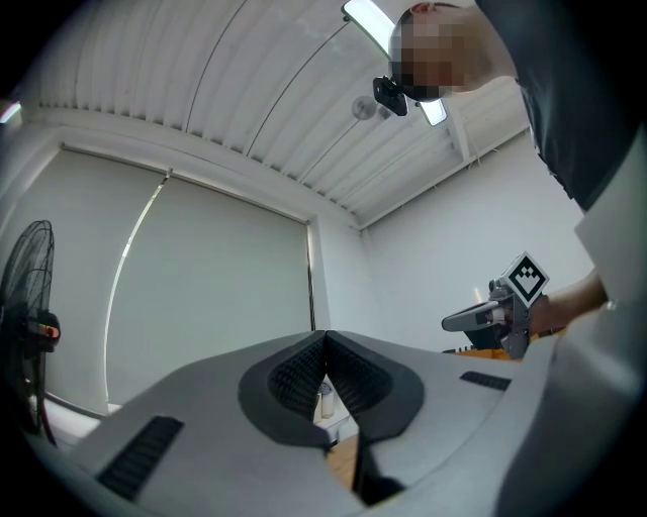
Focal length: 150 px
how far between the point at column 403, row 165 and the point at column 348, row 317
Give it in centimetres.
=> 196 centimetres.
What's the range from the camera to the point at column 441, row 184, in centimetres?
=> 167 centimetres.
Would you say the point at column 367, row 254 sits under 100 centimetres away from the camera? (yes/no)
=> No.
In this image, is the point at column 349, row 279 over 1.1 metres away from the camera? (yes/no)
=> Yes.
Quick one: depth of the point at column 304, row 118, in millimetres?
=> 1091 millimetres.
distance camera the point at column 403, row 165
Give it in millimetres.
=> 1616 millimetres.
